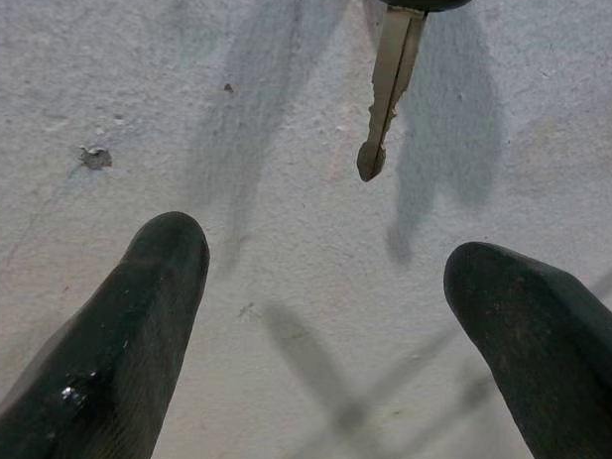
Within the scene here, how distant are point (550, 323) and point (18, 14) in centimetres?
12.5

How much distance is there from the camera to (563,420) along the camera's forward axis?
2.56 inches

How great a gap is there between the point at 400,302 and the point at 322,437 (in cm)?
10.9

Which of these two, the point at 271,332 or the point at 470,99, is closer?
the point at 470,99

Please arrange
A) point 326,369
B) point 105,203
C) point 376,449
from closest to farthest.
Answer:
point 105,203
point 326,369
point 376,449

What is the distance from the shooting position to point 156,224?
0.328 feet

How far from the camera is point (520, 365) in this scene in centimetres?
7.5

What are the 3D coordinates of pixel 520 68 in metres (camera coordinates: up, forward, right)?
(0.049, 0.122, 0.066)

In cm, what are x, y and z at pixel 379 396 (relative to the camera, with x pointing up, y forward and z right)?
(-9.1, 22.0, 4.0)

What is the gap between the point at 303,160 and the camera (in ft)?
0.41

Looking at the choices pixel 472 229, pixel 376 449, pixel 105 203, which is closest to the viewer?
pixel 105 203

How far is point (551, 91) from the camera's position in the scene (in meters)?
0.13

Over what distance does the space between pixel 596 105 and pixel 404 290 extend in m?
0.10

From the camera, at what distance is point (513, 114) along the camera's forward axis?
0.13 meters

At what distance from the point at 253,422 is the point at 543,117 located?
0.19 metres

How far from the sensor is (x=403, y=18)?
0.307 ft

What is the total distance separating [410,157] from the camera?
13.3cm

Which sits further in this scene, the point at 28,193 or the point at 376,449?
the point at 376,449

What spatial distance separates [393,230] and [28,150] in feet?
0.39

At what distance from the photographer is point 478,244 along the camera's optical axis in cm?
9.7

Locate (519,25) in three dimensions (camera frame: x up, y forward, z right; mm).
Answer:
(59, 114, 61)

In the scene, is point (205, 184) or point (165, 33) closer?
point (165, 33)

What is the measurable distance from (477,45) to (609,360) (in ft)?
0.30
